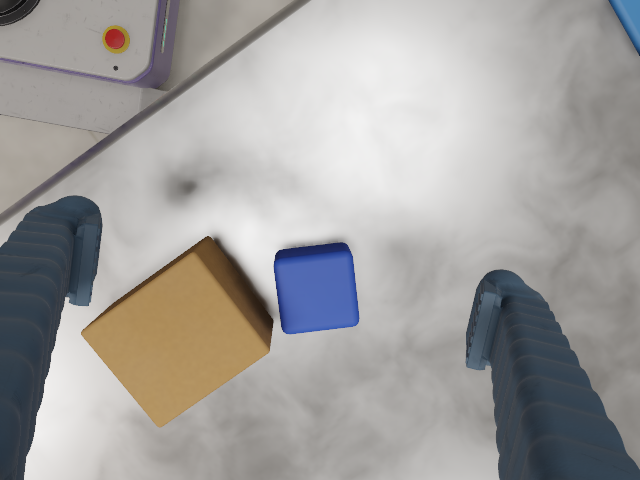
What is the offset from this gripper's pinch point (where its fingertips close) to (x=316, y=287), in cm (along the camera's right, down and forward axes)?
(1.3, 1.6, 12.8)

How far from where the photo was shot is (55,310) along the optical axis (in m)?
0.171

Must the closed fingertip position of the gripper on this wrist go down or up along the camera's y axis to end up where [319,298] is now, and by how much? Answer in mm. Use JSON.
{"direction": "down", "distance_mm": 24}

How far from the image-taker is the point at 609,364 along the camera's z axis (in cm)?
49.7

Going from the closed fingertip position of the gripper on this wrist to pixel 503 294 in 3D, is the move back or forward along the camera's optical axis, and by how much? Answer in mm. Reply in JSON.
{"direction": "back", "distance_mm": 24}

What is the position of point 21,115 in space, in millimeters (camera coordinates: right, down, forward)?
(-585, -244, 1135)

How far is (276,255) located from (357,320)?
0.079 m

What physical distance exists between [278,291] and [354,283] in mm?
57

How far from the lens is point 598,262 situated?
0.482 metres

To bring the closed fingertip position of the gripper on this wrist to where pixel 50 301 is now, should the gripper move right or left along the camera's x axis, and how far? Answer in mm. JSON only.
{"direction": "left", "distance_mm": 61}

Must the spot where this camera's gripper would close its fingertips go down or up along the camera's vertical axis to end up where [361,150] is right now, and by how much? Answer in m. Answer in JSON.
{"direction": "up", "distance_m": 0.090}

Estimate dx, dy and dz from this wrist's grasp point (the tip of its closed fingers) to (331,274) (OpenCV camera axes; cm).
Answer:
(2.4, 0.6, 12.6)

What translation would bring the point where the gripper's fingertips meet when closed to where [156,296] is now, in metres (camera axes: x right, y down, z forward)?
(-0.097, 0.019, 0.097)

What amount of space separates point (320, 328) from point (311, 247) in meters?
0.064

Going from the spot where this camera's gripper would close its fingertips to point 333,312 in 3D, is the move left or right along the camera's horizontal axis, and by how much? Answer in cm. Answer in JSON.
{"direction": "right", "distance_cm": 2.6}

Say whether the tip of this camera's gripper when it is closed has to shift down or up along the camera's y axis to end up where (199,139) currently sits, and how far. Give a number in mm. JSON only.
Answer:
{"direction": "up", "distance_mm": 98}

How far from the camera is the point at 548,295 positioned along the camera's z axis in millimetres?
485

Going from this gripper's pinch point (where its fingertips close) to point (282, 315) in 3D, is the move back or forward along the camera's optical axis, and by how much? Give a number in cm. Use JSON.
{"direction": "forward", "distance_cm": 13.2}

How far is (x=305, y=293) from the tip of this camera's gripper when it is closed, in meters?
0.130

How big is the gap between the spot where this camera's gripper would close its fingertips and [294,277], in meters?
0.126
